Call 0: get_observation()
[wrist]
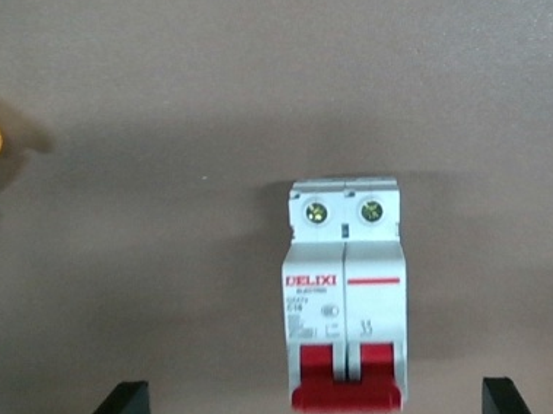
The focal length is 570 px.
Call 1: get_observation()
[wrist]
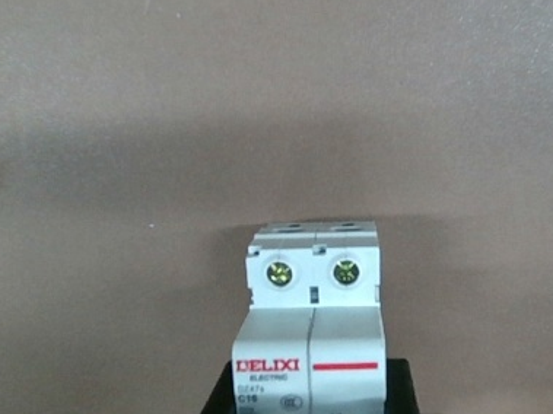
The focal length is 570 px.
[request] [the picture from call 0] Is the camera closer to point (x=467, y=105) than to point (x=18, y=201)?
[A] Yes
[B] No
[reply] [A]
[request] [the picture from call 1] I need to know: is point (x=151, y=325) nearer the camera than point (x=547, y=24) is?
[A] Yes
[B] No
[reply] [B]
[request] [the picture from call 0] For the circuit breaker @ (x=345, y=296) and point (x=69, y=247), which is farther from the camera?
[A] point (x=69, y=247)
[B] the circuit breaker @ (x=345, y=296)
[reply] [A]
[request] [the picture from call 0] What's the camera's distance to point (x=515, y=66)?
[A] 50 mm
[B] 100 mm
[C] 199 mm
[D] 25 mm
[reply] [C]
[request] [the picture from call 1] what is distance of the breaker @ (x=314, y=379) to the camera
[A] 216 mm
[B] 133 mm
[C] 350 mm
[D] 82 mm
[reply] [B]
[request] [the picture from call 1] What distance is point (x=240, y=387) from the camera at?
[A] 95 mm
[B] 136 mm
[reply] [B]
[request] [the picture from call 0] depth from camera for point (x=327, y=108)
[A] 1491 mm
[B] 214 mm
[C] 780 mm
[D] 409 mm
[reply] [B]
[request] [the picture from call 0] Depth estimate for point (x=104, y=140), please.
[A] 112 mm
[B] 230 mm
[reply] [B]
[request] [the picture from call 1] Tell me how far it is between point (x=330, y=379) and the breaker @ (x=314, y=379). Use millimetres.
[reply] 4 mm
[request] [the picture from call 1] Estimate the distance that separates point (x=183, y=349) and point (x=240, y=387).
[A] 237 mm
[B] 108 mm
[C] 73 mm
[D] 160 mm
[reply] [C]
